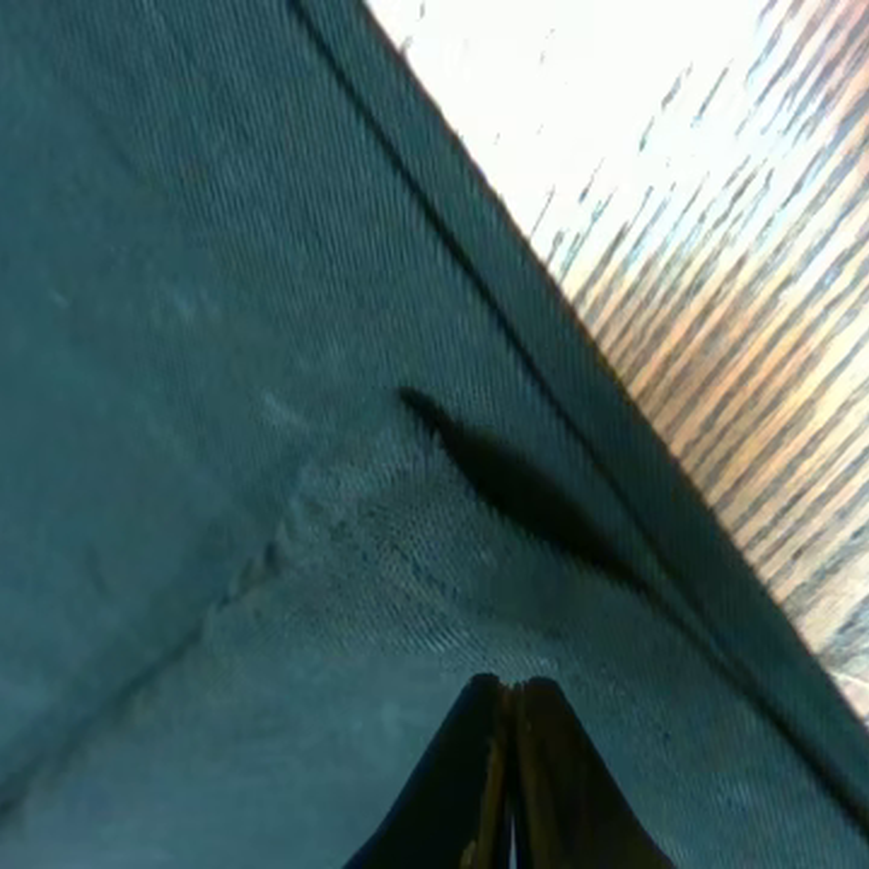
sideways and up-down gripper shift to the dark fabric @ (107, 363):
Left 7 cm / up 3 cm
